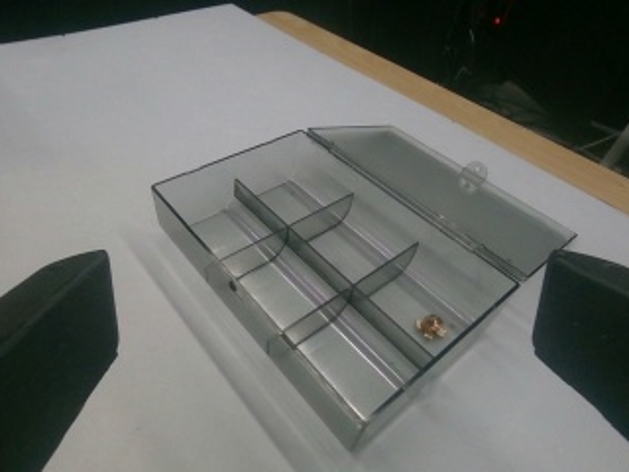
(1) What depth would a depth sensor at the camera report for the spot at pixel <54, 128>? Reply in plain English.
Solution: From where the picture was taken, the spot at pixel <54, 128> is about 14.1 in away.
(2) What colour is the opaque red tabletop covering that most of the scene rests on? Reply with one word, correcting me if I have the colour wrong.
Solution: White
(3) how far apart the spot at pixel <350, 85> and the box at <234, 295>
Reply in plain English.
Solution: The distance separating the spot at pixel <350, 85> and the box at <234, 295> is roughly 13.3 in.
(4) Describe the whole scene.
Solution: A clear, grey-tinted plastic case with dividers sits with its lid open on a white surface. A small, shiny copper-coloured object lies in one of its sections. Two dark gripper fingers reach in from the left and right, and the background is dark with a strip of wood along the surface's edge.
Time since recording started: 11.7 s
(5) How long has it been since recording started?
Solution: It has been 11.7 seconds since recording started.
(6) please estimate depth for the box at <234, 295>
Reply in plain English.
Solution: The box at <234, 295> has a depth from the camera of 8.9 in.
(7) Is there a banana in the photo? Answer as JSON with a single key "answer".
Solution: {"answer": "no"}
